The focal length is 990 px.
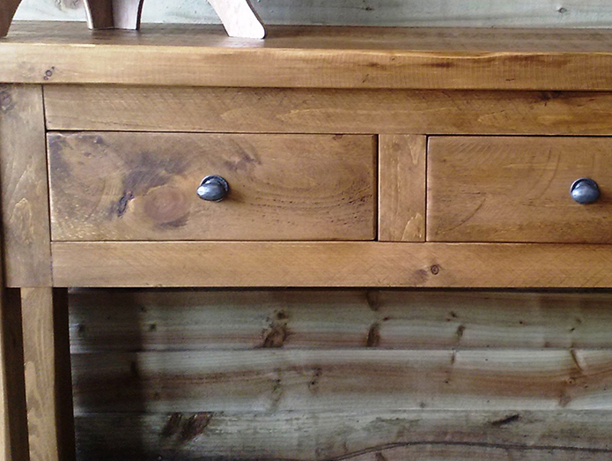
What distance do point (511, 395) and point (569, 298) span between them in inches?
8.7

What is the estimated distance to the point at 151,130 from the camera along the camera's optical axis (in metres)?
1.39

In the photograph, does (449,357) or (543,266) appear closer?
(543,266)

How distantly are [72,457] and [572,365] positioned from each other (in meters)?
0.94

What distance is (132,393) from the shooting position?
195 cm

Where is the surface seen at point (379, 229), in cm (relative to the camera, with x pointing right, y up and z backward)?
(10, 0, -138)

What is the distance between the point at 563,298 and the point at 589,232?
0.50 m

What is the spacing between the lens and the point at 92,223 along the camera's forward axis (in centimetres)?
141

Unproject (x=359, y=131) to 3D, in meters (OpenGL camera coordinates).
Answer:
(0.07, 0.14, -1.36)

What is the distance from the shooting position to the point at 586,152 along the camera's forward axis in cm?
133

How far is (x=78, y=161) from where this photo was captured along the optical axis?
1400 mm

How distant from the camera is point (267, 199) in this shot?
139 centimetres

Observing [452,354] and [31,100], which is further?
[452,354]

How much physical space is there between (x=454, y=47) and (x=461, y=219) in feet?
0.79

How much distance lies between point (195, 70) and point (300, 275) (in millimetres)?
319

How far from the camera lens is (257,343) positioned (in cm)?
191

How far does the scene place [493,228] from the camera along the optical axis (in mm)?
1365

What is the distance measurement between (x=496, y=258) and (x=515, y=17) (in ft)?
1.82

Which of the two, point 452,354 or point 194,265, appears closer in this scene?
point 194,265

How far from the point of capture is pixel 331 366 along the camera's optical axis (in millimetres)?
1904

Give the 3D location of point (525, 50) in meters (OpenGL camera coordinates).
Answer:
(0.30, 0.25, -1.32)
